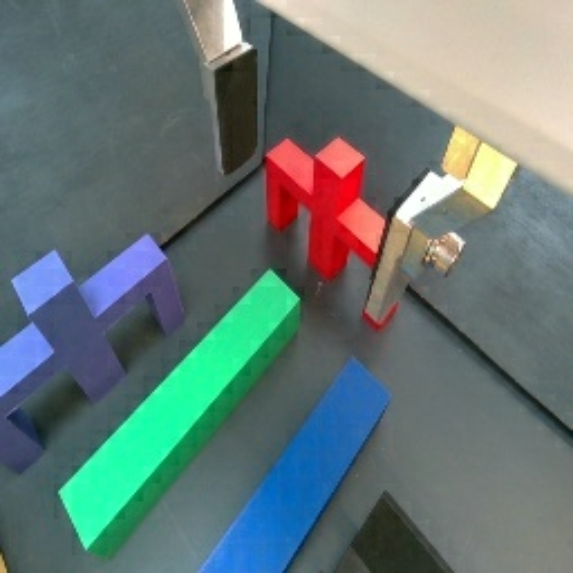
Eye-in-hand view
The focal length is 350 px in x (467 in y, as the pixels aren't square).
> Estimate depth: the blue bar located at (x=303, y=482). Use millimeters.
Maybe 228 mm.
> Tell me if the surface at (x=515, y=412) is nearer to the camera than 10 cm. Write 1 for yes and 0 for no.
0
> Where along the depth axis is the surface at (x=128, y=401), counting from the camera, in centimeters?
29.2 cm or so.
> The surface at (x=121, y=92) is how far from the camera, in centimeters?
34.3 cm or so.
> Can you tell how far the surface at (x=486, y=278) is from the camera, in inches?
It's about 12.1 in away.
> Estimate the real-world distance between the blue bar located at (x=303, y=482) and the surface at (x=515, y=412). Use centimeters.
About 19.3 cm.
